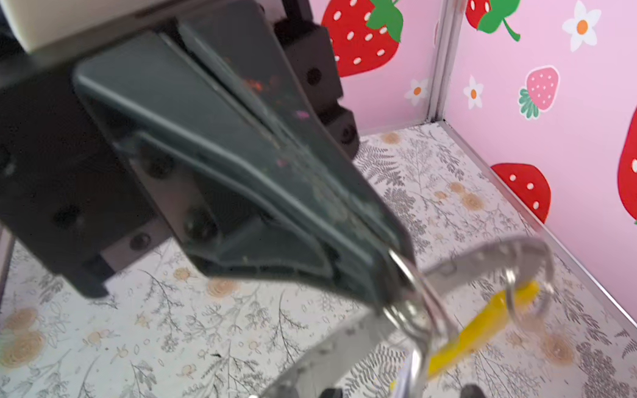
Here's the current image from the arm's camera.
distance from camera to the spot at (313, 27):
5.8 in
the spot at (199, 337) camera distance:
20.5 in
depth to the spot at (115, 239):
5.3 in
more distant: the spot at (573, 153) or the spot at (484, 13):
The spot at (484, 13)
